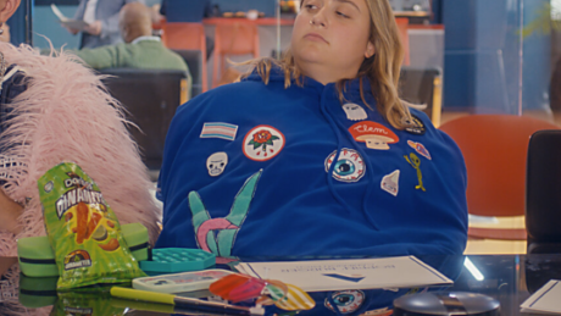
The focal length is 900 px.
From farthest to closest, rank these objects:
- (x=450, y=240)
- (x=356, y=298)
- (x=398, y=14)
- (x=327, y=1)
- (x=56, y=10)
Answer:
(x=398, y=14) → (x=56, y=10) → (x=327, y=1) → (x=450, y=240) → (x=356, y=298)

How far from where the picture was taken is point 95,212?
50.6 inches

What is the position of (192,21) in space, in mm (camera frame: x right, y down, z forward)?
(-651, -1013, 6682)

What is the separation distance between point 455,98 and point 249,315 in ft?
19.8

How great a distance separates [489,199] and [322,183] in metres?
1.20

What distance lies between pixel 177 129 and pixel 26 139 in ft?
1.08

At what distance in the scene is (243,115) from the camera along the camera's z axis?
2.03 m

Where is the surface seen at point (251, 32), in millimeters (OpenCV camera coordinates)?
(-211, -944, 6744)

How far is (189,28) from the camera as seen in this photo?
6691 millimetres

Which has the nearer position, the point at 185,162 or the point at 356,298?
the point at 356,298

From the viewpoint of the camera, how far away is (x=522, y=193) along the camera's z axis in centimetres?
289

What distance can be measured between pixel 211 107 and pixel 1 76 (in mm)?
463

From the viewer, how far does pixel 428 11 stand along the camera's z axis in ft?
24.3

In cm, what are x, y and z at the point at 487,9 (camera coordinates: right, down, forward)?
(161, -115, 687)

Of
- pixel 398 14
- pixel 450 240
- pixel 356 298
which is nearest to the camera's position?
pixel 356 298

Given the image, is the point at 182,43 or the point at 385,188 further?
the point at 182,43

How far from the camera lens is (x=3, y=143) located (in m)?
1.92

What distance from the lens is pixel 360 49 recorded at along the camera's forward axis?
2171 millimetres

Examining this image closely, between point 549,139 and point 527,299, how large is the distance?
0.91 m

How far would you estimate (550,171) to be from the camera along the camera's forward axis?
196cm

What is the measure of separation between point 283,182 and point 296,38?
1.48 feet

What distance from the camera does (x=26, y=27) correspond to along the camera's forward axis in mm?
6311

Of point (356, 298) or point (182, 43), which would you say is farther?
point (182, 43)
